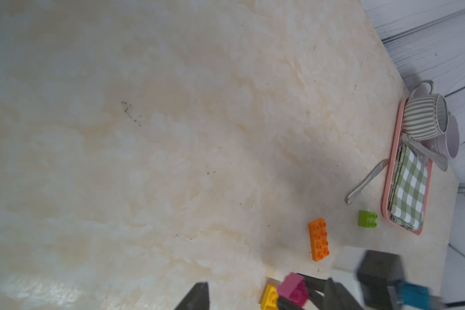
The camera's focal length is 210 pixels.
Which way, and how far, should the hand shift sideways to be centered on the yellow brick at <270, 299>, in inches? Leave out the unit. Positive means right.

+0.4

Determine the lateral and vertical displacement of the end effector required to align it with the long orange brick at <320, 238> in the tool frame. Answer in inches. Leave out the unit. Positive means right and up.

[+3.9, -6.6]

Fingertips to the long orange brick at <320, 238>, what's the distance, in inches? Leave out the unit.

11.1

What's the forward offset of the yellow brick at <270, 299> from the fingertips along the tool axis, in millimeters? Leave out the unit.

127

